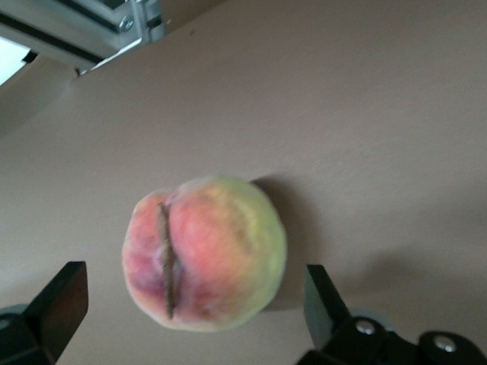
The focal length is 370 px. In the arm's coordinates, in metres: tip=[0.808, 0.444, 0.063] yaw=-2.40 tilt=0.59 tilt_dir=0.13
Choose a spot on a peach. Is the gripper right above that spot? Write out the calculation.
Peach: at (205, 250)
Spot straight below the gripper: (199, 271)
Gap right in the picture ~ 0.005 m
Gap up in the picture ~ 0.009 m
Picture right, in the arm's axes = (cos(yaw), sin(yaw)) = (cos(-2.40), sin(-2.40)) = (-0.737, -0.675)
Picture up, in the arm's axes = (-sin(yaw), cos(yaw)) = (0.675, -0.737)
Move = gap right * picture right + gap up * picture up = 0.005 * (-0.737, -0.675) + 0.009 * (0.675, -0.737) = (0.002, -0.010) m
Target = tip + move = (0.808, 0.444) + (0.002, -0.010) = (0.810, 0.434) m
Length of the move = sqrt(0.002**2 + (-0.010)**2) = 0.010 m
Lined up (within 0.02 m)? 0.010 < 0.02, so yes
